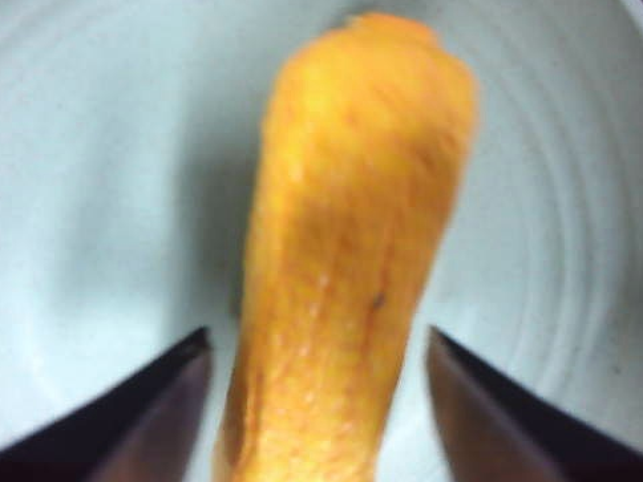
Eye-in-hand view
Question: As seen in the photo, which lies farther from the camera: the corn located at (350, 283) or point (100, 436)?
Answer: the corn located at (350, 283)

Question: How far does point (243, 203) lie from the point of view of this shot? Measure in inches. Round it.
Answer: 6in

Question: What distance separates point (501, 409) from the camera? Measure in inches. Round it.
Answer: 4in

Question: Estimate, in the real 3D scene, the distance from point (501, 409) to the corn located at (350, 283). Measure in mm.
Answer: 33mm

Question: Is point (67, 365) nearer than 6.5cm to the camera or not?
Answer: no

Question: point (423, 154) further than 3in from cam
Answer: yes

